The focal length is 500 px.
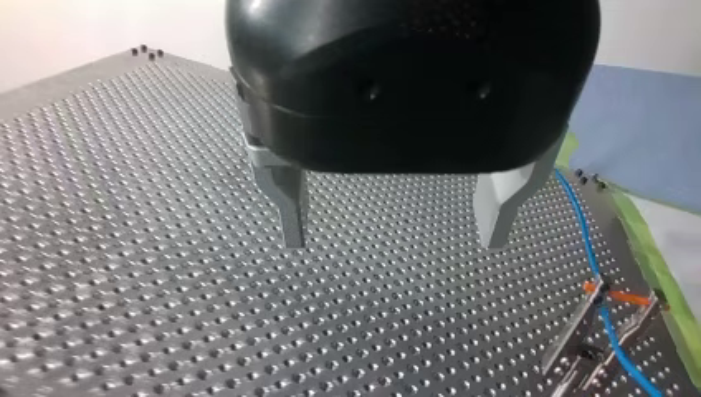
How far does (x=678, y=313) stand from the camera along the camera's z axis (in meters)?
0.541

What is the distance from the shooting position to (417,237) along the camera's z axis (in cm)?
55.1

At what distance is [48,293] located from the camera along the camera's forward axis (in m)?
0.366

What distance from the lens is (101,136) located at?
575 millimetres

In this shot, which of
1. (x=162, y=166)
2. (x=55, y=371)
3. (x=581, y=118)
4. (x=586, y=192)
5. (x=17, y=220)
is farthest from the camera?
(x=581, y=118)

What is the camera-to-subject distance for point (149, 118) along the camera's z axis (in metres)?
0.646

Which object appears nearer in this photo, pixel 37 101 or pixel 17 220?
pixel 17 220

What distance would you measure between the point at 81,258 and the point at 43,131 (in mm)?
234

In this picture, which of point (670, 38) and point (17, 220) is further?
point (670, 38)

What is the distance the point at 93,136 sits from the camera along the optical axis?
1.872 feet

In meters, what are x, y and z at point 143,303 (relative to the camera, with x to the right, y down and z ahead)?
(-0.159, 0.067, 0.377)

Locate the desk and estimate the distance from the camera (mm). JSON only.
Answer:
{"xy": [124, 205], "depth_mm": 475}

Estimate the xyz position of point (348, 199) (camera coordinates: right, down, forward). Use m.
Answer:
(-0.010, -0.017, 0.588)

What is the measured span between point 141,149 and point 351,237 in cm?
26.3

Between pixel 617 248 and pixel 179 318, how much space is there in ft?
1.754

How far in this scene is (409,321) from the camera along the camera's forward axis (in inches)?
16.91

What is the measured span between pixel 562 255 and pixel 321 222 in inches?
11.37

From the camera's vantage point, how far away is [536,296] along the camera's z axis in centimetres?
50.5
